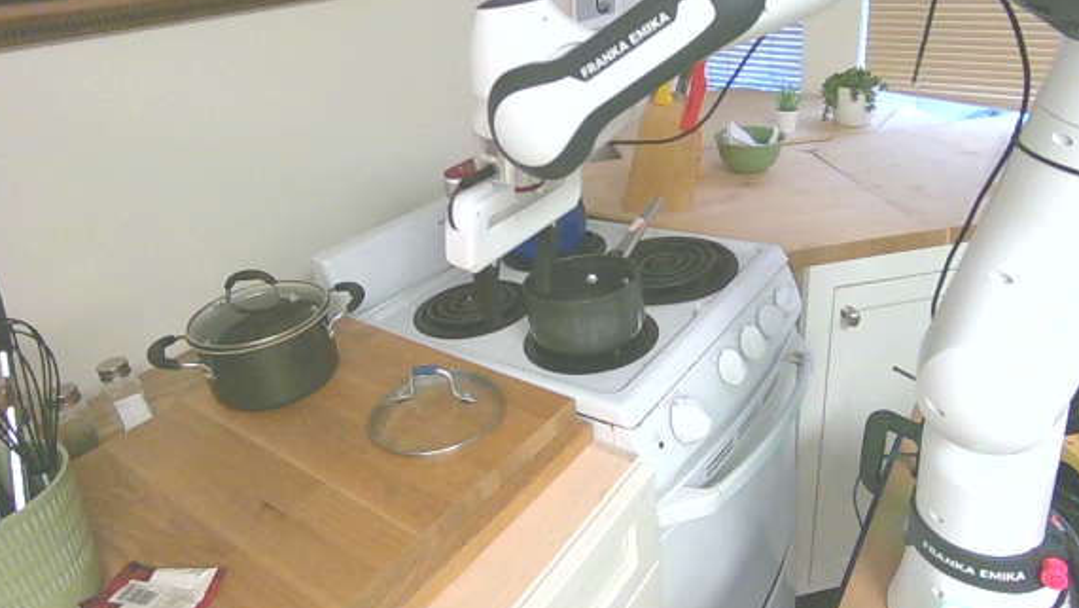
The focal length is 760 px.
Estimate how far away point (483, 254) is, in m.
0.764
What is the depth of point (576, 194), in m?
0.883
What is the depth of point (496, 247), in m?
0.780
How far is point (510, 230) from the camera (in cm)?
79.1
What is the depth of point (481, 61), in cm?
71.4
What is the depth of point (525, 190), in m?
0.782
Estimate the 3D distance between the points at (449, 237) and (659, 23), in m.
0.313
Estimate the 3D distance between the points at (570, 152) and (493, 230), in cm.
17.7
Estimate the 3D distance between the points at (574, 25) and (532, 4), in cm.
4.2
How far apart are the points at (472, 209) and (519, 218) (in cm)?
7.8
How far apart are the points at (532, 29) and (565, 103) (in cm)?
13.0
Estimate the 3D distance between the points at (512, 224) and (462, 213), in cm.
6.9
